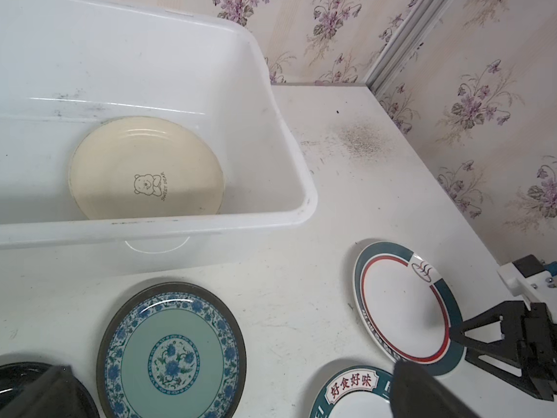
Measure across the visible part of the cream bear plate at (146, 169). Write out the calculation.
Actual size ~ 19.4 cm
Edges: (69, 170), (219, 164)
Apparent size = sqrt((219 - 69)**2 + (170 - 164)**2) = 150 px
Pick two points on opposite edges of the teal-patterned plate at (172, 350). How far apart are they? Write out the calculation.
Actual size ~ 14.9 cm
Edges: (97, 369), (245, 369)
Apparent size = 245 - 97 = 148 px
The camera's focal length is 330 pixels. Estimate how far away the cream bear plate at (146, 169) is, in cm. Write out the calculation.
Distance = focal length * actual size / apparent size = 330 * 19.4 / 150 = 42.7 cm
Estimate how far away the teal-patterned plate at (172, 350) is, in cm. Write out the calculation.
Distance = focal length * actual size / apparent size = 330 * 14.9 / 148 = 33.2 cm
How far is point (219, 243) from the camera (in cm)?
33.5
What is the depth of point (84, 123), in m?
0.473
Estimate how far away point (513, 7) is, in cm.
60.0
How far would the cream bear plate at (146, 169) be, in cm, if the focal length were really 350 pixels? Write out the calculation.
Distance = focal length * actual size / apparent size = 350 * 19.4 / 150 = 45.3 cm
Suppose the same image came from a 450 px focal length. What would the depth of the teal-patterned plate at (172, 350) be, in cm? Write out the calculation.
Distance = focal length * actual size / apparent size = 450 * 14.9 / 148 = 45.3 cm
